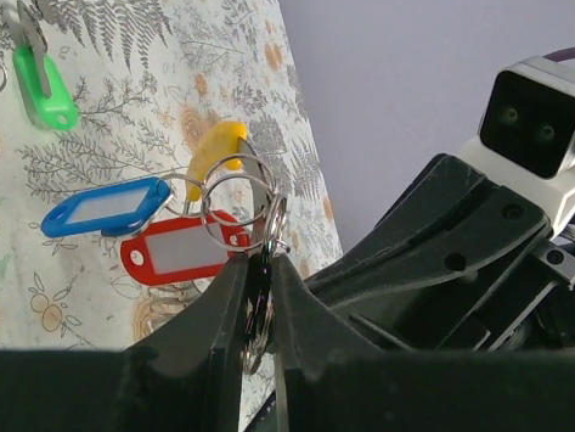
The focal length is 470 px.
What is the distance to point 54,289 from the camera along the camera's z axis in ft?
0.735

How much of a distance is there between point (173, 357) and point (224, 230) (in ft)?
0.266

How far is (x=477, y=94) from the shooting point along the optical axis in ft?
2.331

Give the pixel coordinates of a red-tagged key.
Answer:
(182,254)

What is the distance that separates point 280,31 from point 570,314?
57.4 cm

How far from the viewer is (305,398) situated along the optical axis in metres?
0.047

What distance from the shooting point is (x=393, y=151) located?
758 mm

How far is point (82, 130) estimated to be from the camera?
264 mm

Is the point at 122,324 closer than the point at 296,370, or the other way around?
the point at 296,370

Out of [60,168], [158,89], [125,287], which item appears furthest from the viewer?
[158,89]

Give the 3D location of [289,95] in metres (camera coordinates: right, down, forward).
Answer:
(0.003, -0.170, 0.667)

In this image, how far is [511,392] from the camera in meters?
0.033

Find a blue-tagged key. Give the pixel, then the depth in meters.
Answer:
(108, 208), 0.158 meters

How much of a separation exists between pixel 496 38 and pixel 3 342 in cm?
72.5

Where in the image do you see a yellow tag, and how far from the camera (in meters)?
(215, 149), 0.158 meters

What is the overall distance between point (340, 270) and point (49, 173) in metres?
0.159

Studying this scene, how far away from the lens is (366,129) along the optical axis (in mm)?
764

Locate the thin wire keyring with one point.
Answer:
[238,190]

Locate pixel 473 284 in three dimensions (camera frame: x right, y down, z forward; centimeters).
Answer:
(7.5, 2.7, 19.4)

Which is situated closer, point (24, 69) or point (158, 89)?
point (24, 69)

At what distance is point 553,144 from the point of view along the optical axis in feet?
0.671
